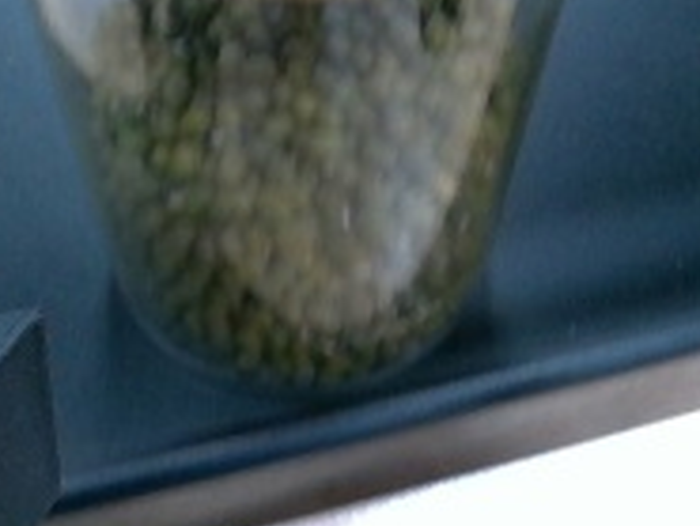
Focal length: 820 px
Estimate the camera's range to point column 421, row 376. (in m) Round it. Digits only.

0.13

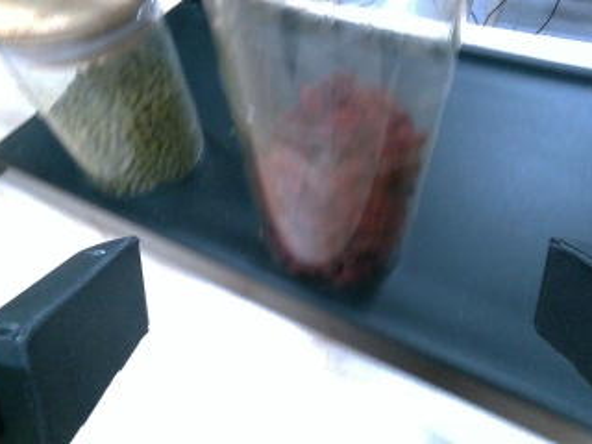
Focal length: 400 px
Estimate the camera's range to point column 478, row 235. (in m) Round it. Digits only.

0.17

